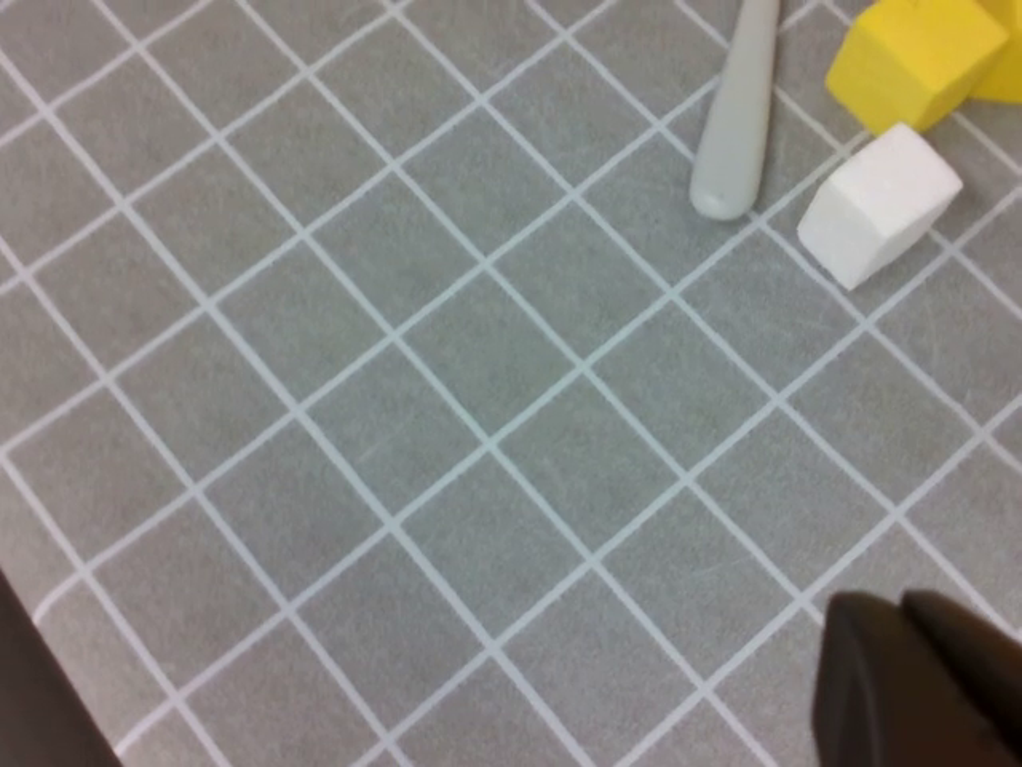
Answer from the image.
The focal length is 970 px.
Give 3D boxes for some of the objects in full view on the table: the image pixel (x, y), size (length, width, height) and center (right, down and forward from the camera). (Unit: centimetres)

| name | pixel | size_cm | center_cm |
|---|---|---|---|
| white cube | [882, 200] | [3.5, 3.0, 3.6] | [11.2, -5.1, 30.3] |

